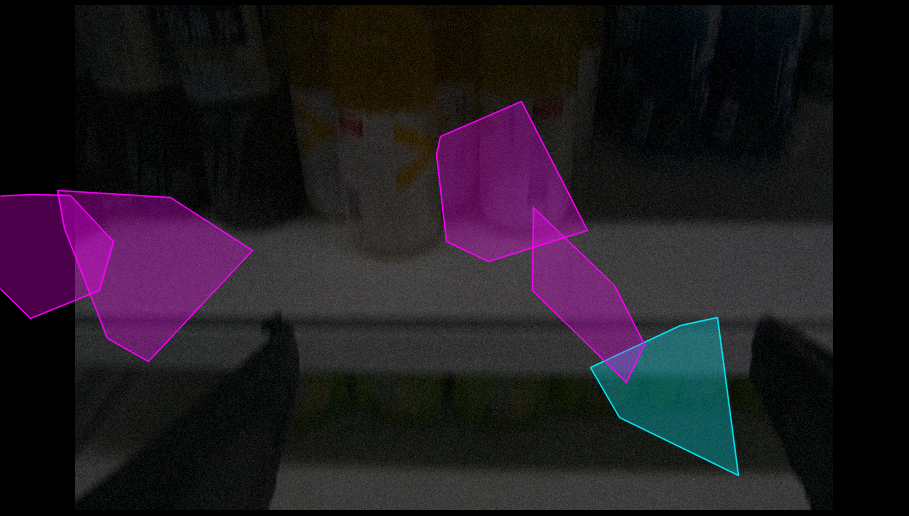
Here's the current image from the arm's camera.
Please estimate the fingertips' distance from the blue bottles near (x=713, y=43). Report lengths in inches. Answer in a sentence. Distance from the claw tips to the blue bottles near (x=713, y=43) is estimated at 17.1 in.
